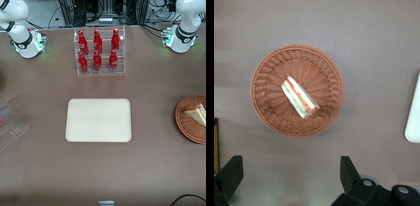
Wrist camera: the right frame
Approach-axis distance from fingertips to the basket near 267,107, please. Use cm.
41.0
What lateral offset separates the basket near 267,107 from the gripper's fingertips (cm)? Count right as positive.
-11.4
